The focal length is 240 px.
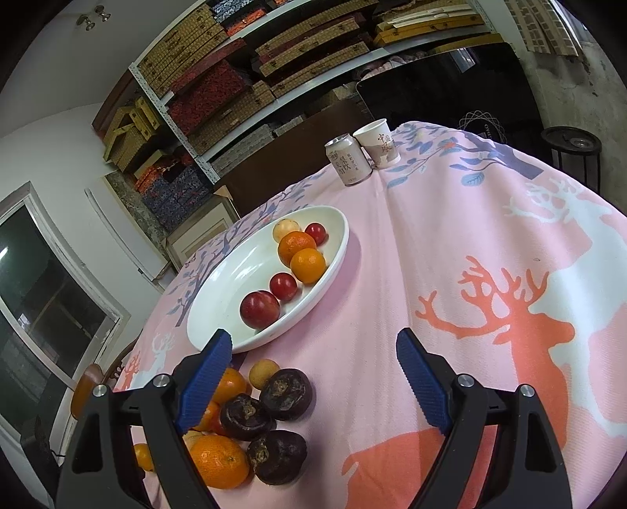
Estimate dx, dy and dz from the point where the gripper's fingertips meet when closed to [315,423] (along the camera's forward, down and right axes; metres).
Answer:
(0.015, 0.073, -0.001)

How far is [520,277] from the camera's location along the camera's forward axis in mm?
127

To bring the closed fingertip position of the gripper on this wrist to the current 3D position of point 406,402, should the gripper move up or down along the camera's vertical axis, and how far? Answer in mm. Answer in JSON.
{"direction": "down", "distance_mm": 45}

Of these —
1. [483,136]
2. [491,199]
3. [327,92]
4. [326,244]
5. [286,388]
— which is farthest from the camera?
[327,92]

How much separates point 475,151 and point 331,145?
0.252 metres

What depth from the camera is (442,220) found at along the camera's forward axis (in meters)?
0.211

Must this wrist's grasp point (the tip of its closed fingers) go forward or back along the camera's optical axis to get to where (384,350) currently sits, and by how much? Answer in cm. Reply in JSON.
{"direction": "forward", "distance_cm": 3.1}

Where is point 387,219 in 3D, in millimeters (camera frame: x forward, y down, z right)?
(282, -59, 88)

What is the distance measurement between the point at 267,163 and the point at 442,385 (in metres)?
1.262

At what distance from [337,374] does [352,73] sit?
136.7 centimetres

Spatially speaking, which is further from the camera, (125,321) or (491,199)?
(125,321)

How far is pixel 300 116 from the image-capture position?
106.9cm

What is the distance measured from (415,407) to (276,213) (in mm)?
501

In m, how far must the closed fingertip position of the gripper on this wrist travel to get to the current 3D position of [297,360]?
0.088

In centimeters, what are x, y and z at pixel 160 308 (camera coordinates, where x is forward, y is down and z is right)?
(53.4, 10.7, -40.4)

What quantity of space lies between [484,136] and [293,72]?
3.229 feet

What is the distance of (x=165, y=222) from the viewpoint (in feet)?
4.845

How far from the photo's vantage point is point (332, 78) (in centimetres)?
90.7

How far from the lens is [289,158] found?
3.700 feet

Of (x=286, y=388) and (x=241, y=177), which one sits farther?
(x=241, y=177)

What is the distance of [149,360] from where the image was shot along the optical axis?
1.186 feet

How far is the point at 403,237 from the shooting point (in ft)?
0.782

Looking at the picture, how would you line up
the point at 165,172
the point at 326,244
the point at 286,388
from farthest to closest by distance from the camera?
the point at 165,172 > the point at 326,244 > the point at 286,388

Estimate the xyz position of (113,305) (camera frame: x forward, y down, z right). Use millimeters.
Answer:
(1041, 227, -1189)

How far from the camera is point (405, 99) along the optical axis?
823 mm

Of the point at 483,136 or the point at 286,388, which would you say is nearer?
the point at 286,388

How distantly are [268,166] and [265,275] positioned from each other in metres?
0.990
